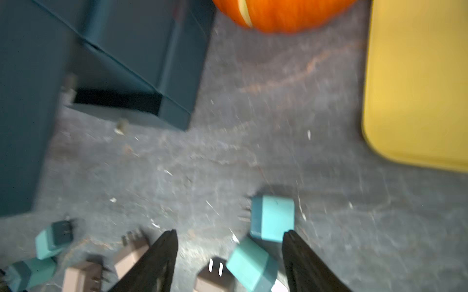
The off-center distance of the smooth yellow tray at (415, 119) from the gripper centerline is 19 cm to the right.
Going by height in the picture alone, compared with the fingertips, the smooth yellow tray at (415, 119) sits higher.
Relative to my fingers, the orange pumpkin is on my right.
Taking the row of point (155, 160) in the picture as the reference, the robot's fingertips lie below it.
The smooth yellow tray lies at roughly 17 cm from the camera.
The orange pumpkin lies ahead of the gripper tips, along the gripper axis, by 15 cm.
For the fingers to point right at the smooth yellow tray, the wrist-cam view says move up.
